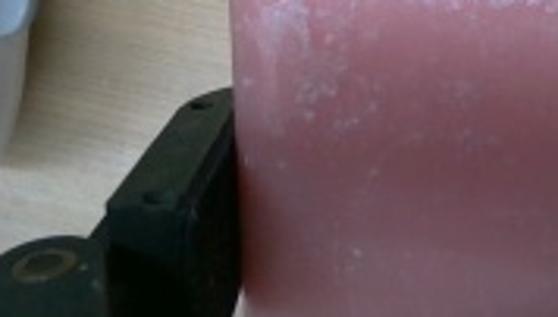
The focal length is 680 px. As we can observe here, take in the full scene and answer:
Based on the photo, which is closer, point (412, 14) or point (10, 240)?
point (412, 14)

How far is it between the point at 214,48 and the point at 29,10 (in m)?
0.047

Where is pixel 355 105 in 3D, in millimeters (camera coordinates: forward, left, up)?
(73, -8, 6)

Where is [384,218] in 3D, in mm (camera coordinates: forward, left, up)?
(76, -12, -7)

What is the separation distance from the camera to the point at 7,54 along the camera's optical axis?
0.154 m

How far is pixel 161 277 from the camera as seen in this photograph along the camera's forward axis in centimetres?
7.3

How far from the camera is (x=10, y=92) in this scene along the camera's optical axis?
0.531 feet

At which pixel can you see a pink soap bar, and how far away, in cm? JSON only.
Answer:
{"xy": [443, 189], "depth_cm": 7.3}

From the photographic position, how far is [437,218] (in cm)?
7.4

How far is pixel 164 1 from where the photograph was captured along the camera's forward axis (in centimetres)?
17.8

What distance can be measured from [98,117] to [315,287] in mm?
125

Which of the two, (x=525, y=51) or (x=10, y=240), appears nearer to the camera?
(x=525, y=51)

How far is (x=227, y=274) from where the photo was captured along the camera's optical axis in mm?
84

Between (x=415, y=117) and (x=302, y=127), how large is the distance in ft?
0.040

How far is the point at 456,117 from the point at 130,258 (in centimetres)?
3.7

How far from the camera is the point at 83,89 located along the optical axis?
0.189 metres

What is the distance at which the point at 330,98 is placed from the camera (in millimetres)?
73
